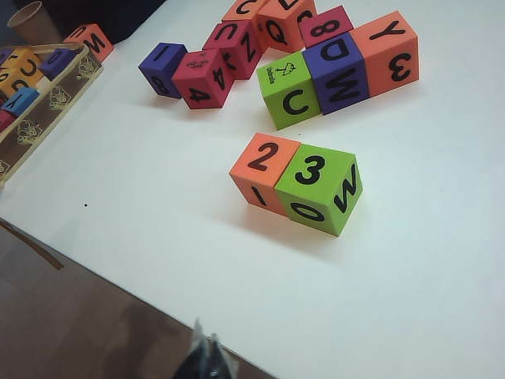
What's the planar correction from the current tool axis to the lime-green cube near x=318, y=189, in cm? 6.4 cm to the right; 6.6 cm down
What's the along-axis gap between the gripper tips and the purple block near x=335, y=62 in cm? 32.3 cm
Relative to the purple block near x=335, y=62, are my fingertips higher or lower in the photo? lower
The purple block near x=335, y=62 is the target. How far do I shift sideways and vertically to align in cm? 9.2 cm to the right; 0.2 cm up
